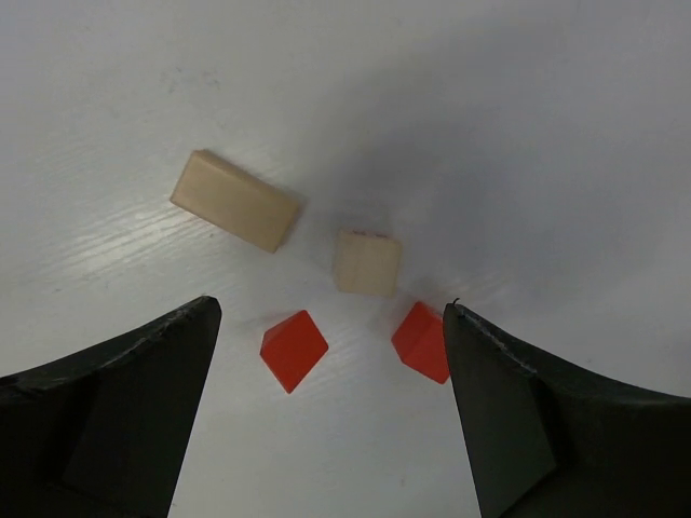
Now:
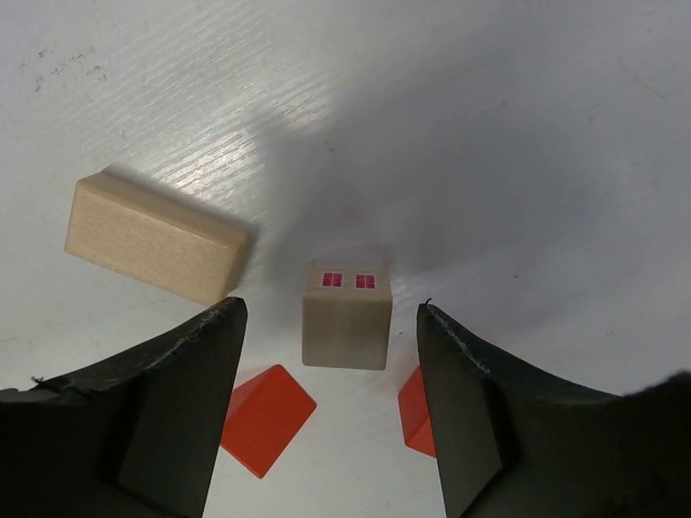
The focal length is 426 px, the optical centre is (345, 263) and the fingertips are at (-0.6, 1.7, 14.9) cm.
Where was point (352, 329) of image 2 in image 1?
[372, 267]
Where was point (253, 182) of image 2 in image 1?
[307, 167]
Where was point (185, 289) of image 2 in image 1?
[253, 238]
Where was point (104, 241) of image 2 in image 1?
[202, 195]
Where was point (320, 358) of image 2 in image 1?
[348, 287]
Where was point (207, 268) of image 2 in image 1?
[273, 222]
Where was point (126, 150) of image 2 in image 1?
[224, 137]
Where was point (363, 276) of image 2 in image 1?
[380, 234]
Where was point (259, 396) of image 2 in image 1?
[290, 331]
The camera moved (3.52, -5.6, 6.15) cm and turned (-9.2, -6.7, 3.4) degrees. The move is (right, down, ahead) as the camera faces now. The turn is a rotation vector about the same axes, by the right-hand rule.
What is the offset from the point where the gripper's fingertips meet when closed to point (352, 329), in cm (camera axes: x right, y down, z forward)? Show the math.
In image 1: (372, 267)
Lens distortion: small
Without the rotation = (372, 267) rotated by (9.2, 6.7, -3.4) degrees = (421, 194)
Shift in y = 194 - 329 = -135 px
Pixels from centre = 194 - 263 = -69 px
Depth = (focal length * move down - pixels from centre * move ahead) / shift = (426 * (-5.6) - (-69) * 6.15) / (-135) = (-2385.6 - (-424.35)) / (-135) = -1961.25 / (-135) = 14.5 cm
Right of the camera = (x - centre x) * depth / focal length = (352 - 345) * 14.5 / 426 = 0.2 cm
Down from the camera = (y - centre y) * depth / focal length = (329 - 263) * 14.5 / 426 = 2.2 cm
Offset = (right, down, depth) - fingertips = (0.2, 2.2, 14.5) - (-0.6, 1.7, 14.9) = (0.8, 0.5, -0.4) cm
Between the fingers? yes
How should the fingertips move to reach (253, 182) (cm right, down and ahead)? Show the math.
In image 1: (307, 167)
Lens distortion: small
Without the rotation = (307, 167) rotated by (9.2, 6.7, -3.4) degrees = (348, 93)
Shift in x = 348 - 253 = 95 px
Pixels from centre = 348 - 345 = 3 px
Depth = (focal length * move right - pixels from centre * move ahead) / shift = (426 * 3.52 - 3 * 6.15) / 95 = (1499.52 - 18.45) / 95 = 1481.07 / 95 = 15.6 cm
Right of the camera = (x - centre x) * depth / focal length = (253 - 345) * 15.6 / 426 = -3.4 cm
Down from the camera = (y - centre y) * depth / focal length = (182 - 263) * 15.6 / 426 = -3.0 cm
Offset = (right, down, depth) - fingertips = (-3.4, -3.0, 15.6) - (-0.6, 1.7, 14.9) = (-2.8, -4.7, 0.7) cm
Between the fingers? no
